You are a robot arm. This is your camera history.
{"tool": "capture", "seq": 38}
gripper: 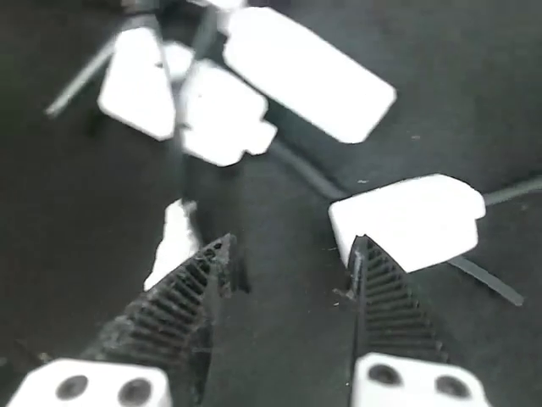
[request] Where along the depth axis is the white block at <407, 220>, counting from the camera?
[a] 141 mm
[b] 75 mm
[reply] a
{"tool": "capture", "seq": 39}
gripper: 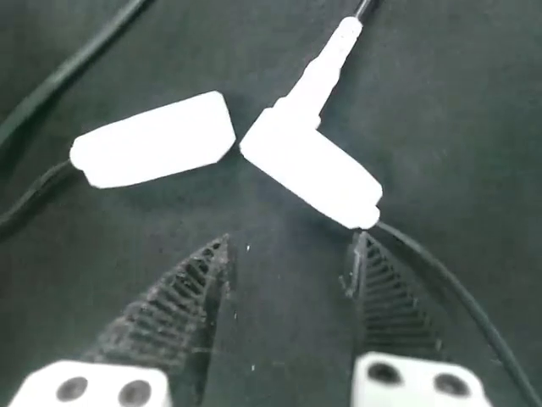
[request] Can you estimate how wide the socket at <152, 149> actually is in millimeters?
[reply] 21 mm.
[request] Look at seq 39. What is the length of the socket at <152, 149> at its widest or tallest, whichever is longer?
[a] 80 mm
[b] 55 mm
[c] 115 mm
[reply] b
